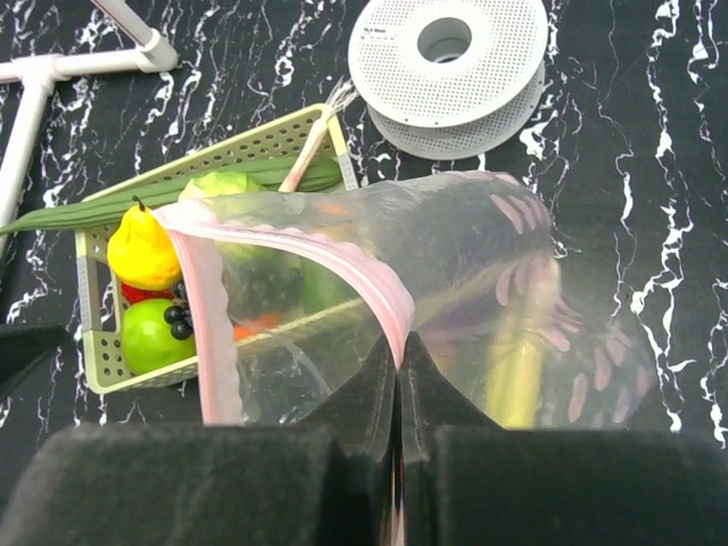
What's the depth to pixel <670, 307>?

16.5 in

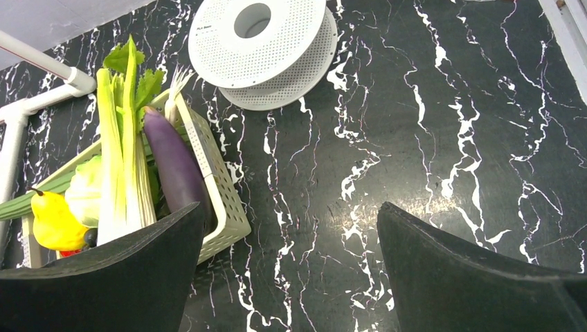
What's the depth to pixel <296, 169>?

15.2 in

